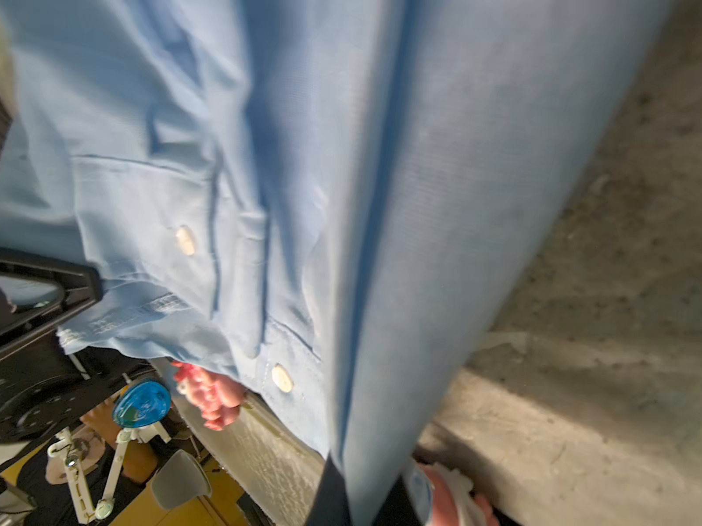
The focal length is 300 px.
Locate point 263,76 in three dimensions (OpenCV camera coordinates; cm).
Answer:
(-1.8, -3.6, 6.1)

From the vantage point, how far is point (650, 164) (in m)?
0.051

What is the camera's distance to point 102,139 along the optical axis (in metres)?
0.101

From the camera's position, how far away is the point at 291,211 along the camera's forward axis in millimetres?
81

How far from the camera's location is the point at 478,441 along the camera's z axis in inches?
4.38

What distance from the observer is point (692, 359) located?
0.195 ft

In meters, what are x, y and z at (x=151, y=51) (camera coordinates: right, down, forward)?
(-0.050, -0.050, 0.075)

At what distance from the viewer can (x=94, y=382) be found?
29.1cm

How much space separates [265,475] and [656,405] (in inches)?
17.03

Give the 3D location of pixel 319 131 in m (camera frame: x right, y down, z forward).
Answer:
(-0.006, -0.026, 0.061)

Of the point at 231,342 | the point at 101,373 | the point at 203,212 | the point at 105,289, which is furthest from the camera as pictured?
the point at 101,373

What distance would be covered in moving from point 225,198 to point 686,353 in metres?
0.118

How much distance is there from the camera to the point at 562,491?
0.319 feet

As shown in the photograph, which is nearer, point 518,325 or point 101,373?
point 518,325

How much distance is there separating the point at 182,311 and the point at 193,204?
0.075 metres

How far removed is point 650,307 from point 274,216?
0.297 feet

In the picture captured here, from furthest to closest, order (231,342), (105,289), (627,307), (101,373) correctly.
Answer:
1. (101,373)
2. (105,289)
3. (231,342)
4. (627,307)

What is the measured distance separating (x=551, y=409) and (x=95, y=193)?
0.186m

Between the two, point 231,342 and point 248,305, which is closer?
point 248,305

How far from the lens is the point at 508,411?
3.78 inches

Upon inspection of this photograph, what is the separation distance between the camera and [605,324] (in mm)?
67

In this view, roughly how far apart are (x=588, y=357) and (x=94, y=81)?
0.493 feet

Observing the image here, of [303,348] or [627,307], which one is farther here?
[303,348]
